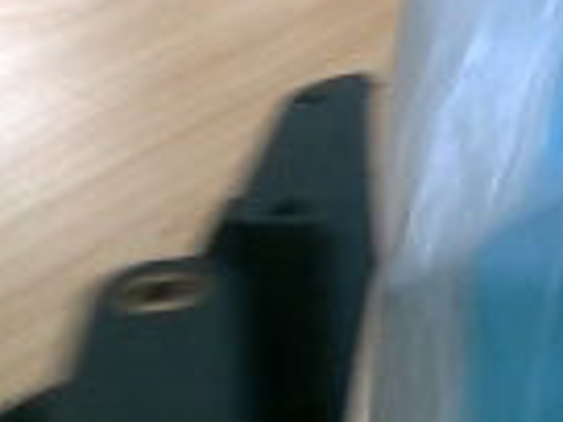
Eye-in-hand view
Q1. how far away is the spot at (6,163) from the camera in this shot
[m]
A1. 0.414 meters

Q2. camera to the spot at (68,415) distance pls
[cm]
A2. 6.7 centimeters

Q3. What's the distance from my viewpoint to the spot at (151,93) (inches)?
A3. 17.5 inches

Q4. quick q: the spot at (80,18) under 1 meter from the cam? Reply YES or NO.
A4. YES

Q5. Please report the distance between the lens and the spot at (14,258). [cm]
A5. 37.6 centimeters

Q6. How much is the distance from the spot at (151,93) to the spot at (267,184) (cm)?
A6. 36.4 centimeters

